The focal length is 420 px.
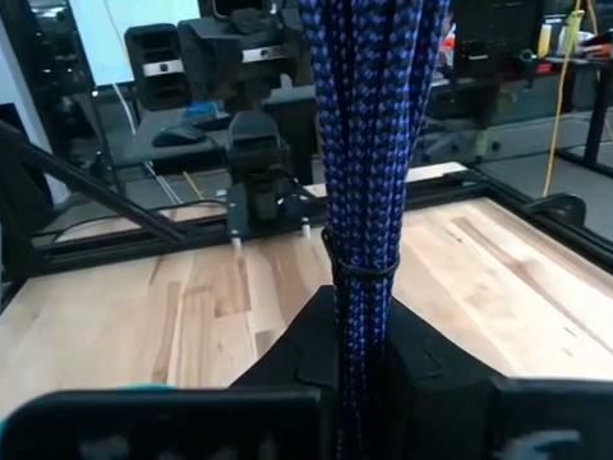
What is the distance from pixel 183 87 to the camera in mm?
320

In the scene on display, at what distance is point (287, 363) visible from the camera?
6.4 cm

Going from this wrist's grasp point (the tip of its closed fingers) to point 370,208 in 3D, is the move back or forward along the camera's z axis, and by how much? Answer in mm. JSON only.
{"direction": "back", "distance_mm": 38}

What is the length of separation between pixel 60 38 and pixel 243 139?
3.205 metres

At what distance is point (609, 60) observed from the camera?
2296 mm

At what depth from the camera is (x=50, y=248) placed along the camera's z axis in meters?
0.616

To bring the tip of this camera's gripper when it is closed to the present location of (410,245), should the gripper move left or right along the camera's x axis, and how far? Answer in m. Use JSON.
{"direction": "right", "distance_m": 0.131}

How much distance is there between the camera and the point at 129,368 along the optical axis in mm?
408

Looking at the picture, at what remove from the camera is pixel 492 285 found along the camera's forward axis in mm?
467

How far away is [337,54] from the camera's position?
0.064 metres

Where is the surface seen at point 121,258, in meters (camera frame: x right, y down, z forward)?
(-0.271, 0.042, 0.605)

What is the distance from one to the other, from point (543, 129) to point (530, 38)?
1.673 m

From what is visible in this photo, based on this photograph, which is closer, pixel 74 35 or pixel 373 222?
pixel 373 222

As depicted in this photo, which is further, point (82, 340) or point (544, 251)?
point (544, 251)

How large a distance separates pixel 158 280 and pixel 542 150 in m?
3.495

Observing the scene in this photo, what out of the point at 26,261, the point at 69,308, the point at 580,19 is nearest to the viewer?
the point at 69,308

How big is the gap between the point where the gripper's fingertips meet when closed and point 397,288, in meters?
0.388

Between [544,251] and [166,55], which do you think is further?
[544,251]

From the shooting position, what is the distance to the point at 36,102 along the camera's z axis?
2.985 meters

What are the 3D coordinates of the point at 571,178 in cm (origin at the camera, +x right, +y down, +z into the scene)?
(178.2, -34.8, 273.9)

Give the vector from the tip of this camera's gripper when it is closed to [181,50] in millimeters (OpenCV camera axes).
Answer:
(-104, -152, 197)

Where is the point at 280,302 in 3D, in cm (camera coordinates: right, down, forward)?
(-3.0, 8.4, 48.1)

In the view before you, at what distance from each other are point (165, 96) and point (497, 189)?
541 millimetres

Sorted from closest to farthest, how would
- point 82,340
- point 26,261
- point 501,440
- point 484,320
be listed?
point 501,440 < point 484,320 < point 82,340 < point 26,261

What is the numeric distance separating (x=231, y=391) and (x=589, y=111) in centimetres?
458.1

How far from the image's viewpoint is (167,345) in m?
0.433

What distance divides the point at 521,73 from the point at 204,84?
2.262 meters
